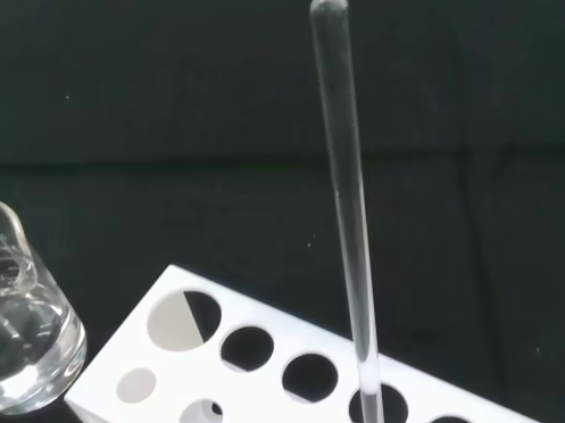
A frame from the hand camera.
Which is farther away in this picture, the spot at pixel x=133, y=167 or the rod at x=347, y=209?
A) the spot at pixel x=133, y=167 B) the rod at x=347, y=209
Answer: A
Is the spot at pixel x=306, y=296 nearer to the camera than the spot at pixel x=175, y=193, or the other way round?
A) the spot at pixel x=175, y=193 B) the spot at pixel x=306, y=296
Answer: B
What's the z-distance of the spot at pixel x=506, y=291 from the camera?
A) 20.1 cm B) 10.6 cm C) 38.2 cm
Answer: C
